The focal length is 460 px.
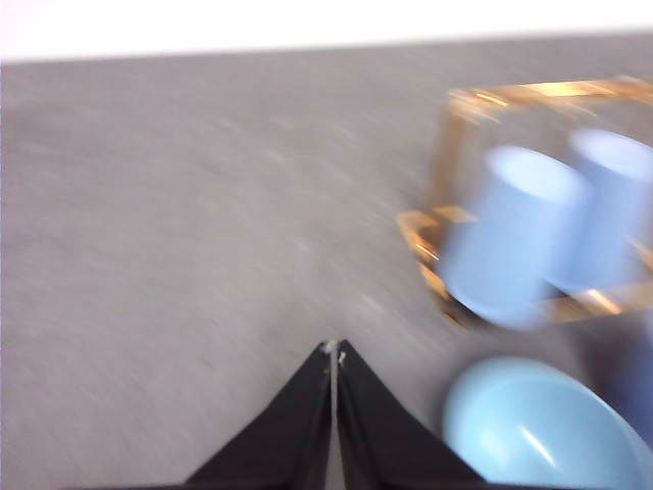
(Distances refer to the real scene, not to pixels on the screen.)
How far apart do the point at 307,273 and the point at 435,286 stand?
0.121 metres

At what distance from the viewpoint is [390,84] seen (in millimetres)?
671

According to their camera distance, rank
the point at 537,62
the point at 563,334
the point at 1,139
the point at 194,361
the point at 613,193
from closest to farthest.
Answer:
the point at 613,193 → the point at 194,361 → the point at 563,334 → the point at 1,139 → the point at 537,62

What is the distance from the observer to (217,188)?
1.693 feet

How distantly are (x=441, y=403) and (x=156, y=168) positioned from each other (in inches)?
15.58

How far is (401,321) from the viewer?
409mm

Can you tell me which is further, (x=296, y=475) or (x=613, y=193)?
(x=613, y=193)

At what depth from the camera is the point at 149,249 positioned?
0.454m

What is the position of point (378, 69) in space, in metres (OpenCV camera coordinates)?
(0.066, -0.263, 0.695)

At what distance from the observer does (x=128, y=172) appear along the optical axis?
528mm

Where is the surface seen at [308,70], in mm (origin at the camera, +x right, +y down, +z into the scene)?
(-38, -258, 686)

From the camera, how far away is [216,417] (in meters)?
0.349

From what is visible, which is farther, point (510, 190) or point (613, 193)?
point (613, 193)

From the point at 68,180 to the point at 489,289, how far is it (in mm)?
456

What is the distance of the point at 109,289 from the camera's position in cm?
42.2

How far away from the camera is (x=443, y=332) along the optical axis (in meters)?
0.403

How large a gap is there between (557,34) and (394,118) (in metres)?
0.395
